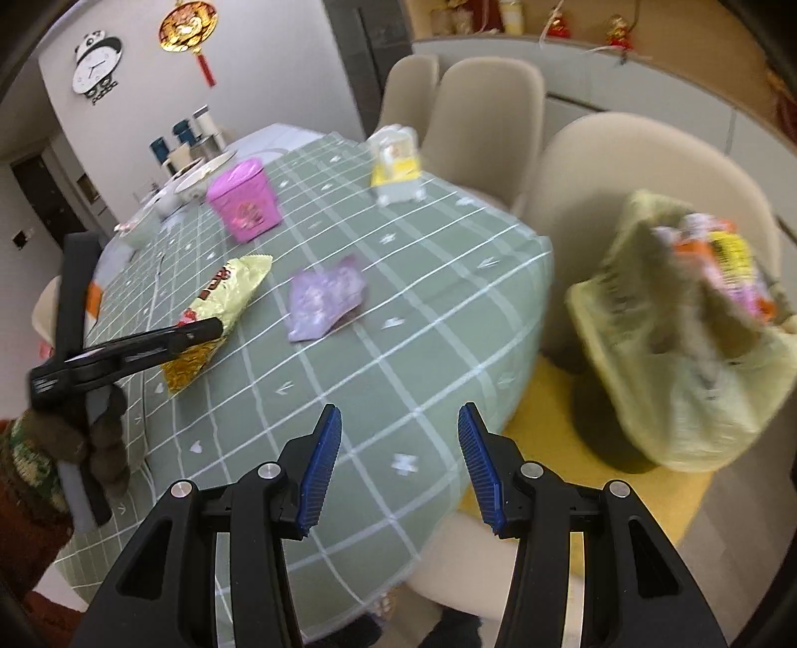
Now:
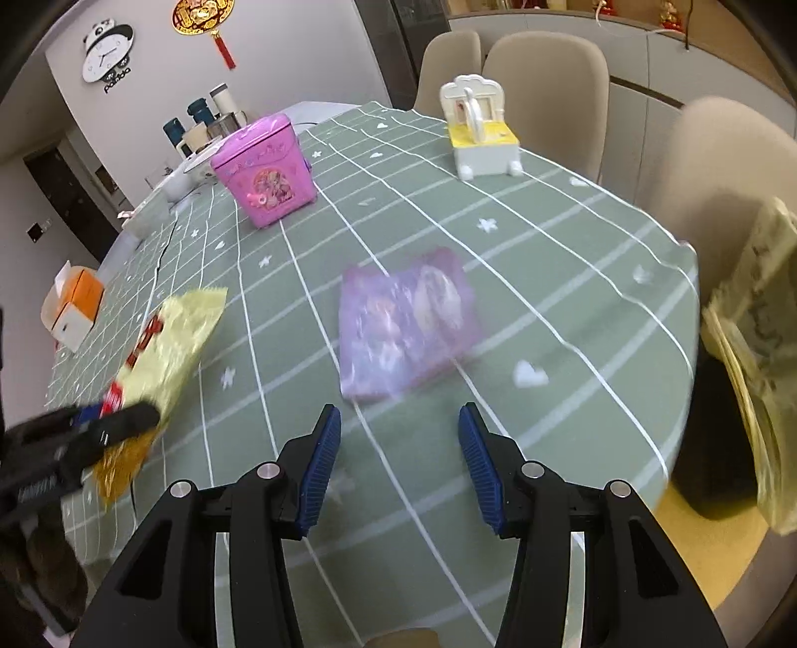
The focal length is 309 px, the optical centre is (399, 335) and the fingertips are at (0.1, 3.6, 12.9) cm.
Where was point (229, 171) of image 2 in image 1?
[221, 203]
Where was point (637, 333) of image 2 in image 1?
[468, 297]
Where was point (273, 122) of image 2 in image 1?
[251, 167]
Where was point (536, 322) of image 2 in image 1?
[400, 296]
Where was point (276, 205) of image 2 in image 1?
[252, 227]
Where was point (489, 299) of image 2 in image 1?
[376, 284]
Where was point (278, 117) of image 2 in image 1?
[254, 162]
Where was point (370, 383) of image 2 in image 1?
[306, 332]
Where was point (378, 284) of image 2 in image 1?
[314, 279]
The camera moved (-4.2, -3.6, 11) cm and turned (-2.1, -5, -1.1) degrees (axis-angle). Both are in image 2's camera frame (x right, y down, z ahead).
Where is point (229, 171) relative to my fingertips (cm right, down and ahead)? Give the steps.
Same point in image 1: (221, 203)
Lens distortion: too large to triangulate
Depth ≈ 20.7 cm
Right of the camera ≈ -14.5 cm
Down from the camera ≈ -14.0 cm
Offset = (right, down, depth) - fingertips = (-14.5, -14.0, 20.7) - (0.1, 3.6, 12.9) = (-14.6, -17.6, 7.8) cm
Between the fingers? no
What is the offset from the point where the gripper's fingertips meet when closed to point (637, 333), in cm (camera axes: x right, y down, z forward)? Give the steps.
Same point in image 1: (468, 297)
Lens distortion: too large to triangulate
Depth ≈ 12.0 cm
Right of the camera ≈ 11.9 cm
Down from the camera ≈ -0.1 cm
Offset = (right, down, depth) - fingertips = (11.9, -0.1, 12.0) - (0.1, 3.6, 12.9) = (11.8, -3.7, -0.9) cm
Between the fingers? no
